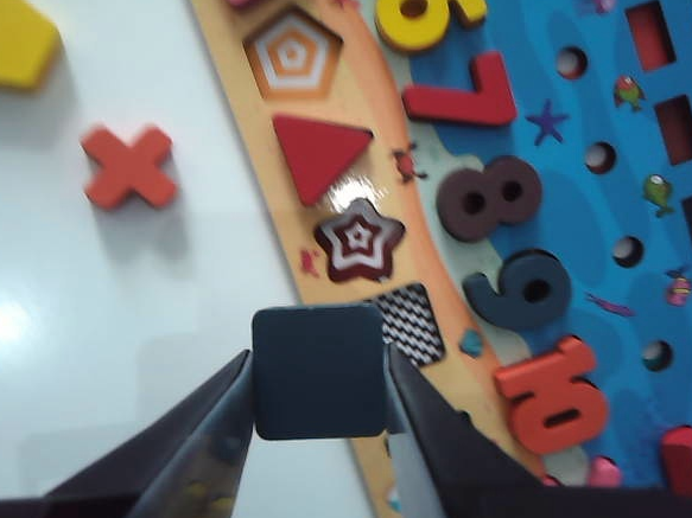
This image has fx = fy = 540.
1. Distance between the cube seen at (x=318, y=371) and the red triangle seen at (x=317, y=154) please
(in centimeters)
9.2 cm.
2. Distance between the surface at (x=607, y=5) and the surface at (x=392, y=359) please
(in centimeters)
16.6 cm.
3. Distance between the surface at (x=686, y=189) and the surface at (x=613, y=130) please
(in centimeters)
3.8 cm.
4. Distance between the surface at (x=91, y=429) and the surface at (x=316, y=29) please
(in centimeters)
16.2 cm.
